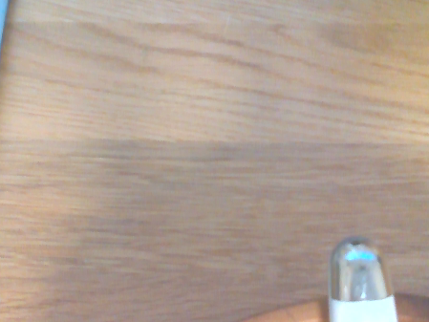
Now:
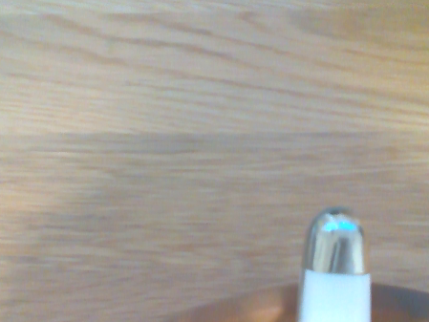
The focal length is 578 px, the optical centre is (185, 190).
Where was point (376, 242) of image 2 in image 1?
[406, 250]
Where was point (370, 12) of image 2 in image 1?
[397, 28]
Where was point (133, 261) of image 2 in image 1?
[171, 264]
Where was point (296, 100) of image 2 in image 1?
[327, 111]
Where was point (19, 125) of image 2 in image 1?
[59, 131]
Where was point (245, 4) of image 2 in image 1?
[276, 16]
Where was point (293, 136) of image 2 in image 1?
[324, 146]
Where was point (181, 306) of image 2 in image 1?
[218, 308]
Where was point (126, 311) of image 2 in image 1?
[166, 312]
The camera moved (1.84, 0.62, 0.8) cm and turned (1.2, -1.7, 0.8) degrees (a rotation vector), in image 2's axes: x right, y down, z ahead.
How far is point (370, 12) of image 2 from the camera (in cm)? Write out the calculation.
Same point in image 1: (397, 28)
Lens distortion: small
Corrected for the turn = (397, 28) rotated by (-1.2, 1.7, -0.8) degrees = (413, 36)
Shift in x = 413 − 370 = 43 px
Pixels from centre = 413 − 185 = 228 px
Depth = (focal length × move right − pixels from centre × move ahead) ÷ shift = (578 × 1.84 − 228 × 0.8) ÷ 43 = (1063.52 − 182.4) ÷ 43 = 881.12 ÷ 43 = 20.5 cm
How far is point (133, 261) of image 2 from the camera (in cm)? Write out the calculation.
Same point in image 1: (171, 264)
Lens distortion: small
Corrected for the turn = (171, 264) rotated by (-1.2, 1.7, -0.8) degrees = (189, 276)
Shift in x = 189 − 133 = 56 px
Pixels from centre = 189 − 185 = 4 px
Depth = (focal length × move right − pixels from centre × move ahead) ÷ shift = (578 × 1.84 − 4 × 0.8) ÷ 56 = (1063.52 − 3.2) ÷ 56 = 1060.32 ÷ 56 = 18.9 cm
